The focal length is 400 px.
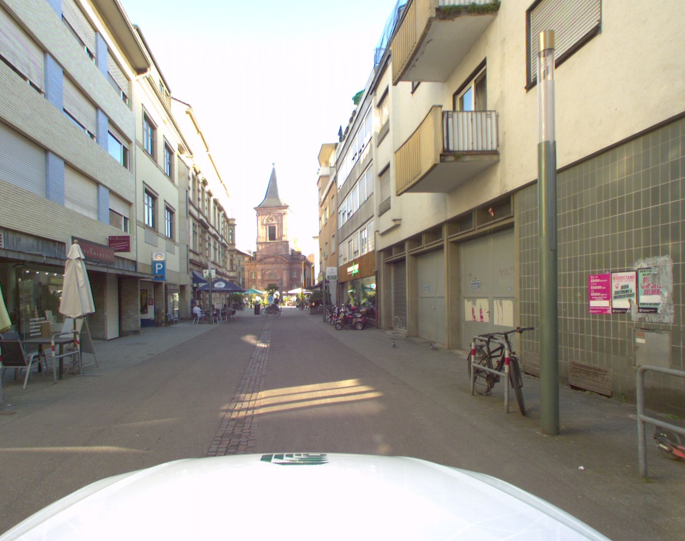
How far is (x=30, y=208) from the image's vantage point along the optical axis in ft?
31.7

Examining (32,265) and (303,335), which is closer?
(32,265)

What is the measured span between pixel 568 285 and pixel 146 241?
18246 millimetres

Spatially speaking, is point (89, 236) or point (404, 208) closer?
point (89, 236)

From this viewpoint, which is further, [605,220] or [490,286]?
[490,286]

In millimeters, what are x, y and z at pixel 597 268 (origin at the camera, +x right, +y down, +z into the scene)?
(3817, 4, 6792)

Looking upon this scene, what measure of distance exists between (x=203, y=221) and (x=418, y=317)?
24437 mm

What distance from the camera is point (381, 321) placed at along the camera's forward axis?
1959cm

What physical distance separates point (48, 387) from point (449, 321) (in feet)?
33.2

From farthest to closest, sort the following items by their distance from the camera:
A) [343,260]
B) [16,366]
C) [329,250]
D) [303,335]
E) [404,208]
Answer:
[329,250] > [343,260] > [303,335] > [404,208] > [16,366]

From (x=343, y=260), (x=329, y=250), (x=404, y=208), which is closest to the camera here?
(x=404, y=208)

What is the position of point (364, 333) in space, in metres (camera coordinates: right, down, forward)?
(0.86, 2.74, 17.80)

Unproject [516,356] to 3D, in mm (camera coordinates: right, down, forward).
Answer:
(2280, 1163, 5734)

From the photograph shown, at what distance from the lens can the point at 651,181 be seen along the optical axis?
5.97 metres

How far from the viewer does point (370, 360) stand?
10151 mm

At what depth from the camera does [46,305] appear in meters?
13.9

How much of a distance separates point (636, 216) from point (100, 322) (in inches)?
606

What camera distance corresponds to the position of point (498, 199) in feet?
31.8

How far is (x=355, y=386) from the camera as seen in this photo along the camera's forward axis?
713 cm

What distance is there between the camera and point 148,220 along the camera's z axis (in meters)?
20.3

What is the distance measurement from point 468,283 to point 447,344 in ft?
6.02

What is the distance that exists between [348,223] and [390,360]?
17.8m

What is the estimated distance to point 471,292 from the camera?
38.2ft
